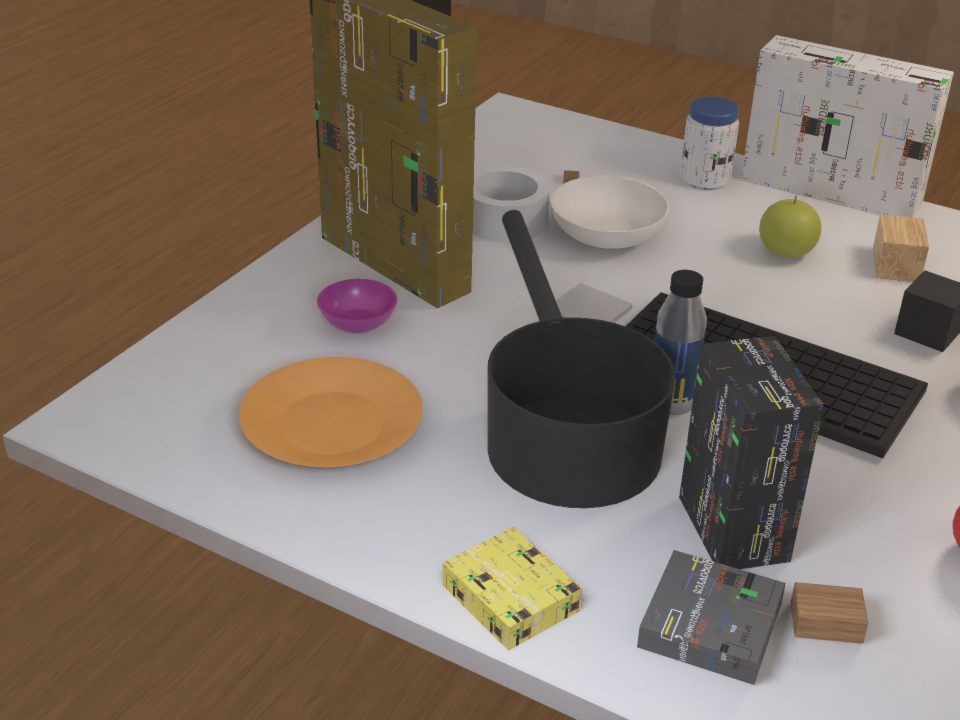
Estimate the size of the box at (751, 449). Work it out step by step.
Real span: about 19.6 cm
Endpoints: (735, 567), (767, 337)
Apparent span = sqrt((767 - 735)^2 + (567 - 337)^2) = 232 px
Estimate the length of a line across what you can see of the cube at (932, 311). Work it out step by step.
Real span: about 7.5 cm
Endpoints: (921, 343), (944, 277)
Apparent span = sqrt((944 - 921)^2 + (343 - 277)^2) = 70 px
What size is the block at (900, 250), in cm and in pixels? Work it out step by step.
Real span: about 7.6 cm
Endpoints: (897, 279), (904, 217)
Apparent span = sqrt((904 - 897)^2 + (279 - 217)^2) = 62 px
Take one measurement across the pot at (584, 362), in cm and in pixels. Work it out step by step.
Real span: about 17.0 cm
Endpoints: (490, 353), (674, 371)
Apparent span = sqrt((674 - 490)^2 + (371 - 353)^2) = 185 px
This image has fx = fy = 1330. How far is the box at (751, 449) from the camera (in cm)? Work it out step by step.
Depth = focal length * real span / apparent span = 1330 * 19.6 / 232 = 112.4 cm
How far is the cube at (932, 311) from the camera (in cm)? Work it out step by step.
Depth = focal length * real span / apparent span = 1330 * 7.5 / 70 = 142.5 cm
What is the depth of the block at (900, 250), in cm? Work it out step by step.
Depth = focal length * real span / apparent span = 1330 * 7.6 / 62 = 163.0 cm
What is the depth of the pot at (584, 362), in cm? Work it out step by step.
Depth = focal length * real span / apparent span = 1330 * 17.0 / 185 = 122.2 cm
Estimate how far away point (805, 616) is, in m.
1.05
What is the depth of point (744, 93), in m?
4.15
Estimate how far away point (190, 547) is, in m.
2.42
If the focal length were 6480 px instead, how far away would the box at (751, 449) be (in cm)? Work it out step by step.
Depth = focal length * real span / apparent span = 6480 * 19.6 / 232 = 547.4 cm
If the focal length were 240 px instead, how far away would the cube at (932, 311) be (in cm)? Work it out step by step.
Depth = focal length * real span / apparent span = 240 * 7.5 / 70 = 25.7 cm
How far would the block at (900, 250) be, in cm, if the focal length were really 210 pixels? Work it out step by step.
Depth = focal length * real span / apparent span = 210 * 7.6 / 62 = 25.7 cm
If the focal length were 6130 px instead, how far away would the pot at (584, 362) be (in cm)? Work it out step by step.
Depth = focal length * real span / apparent span = 6130 * 17.0 / 185 = 563.3 cm
